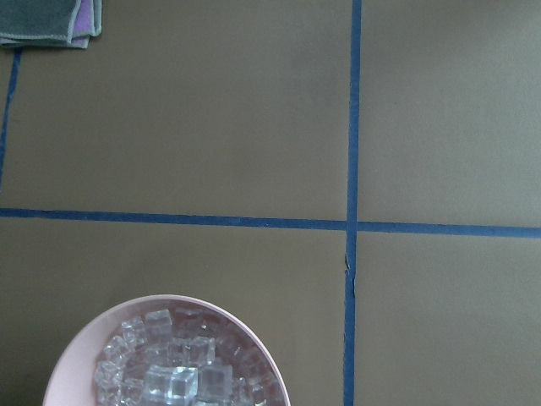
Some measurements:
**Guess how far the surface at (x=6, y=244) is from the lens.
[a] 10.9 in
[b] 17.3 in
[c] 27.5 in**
b

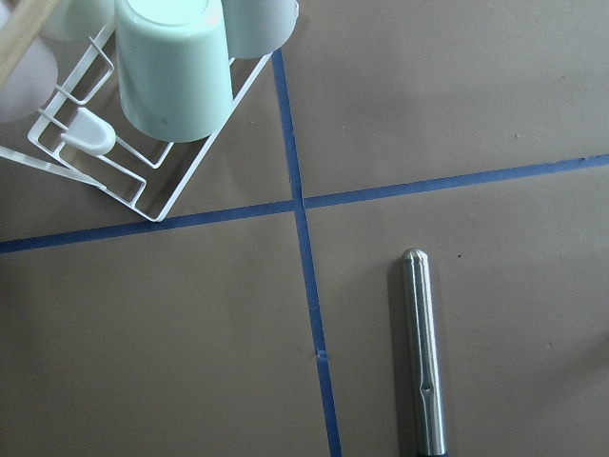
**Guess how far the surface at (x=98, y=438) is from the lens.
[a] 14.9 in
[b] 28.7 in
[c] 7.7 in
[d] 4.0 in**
a

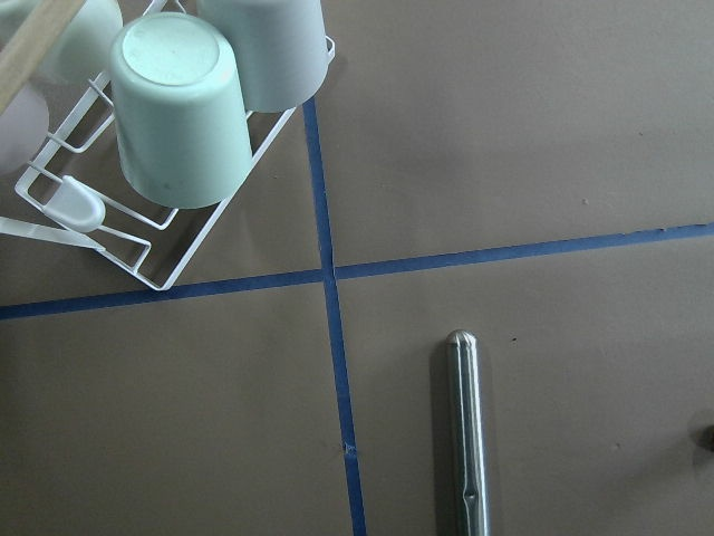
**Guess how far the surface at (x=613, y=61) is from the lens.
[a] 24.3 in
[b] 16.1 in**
b

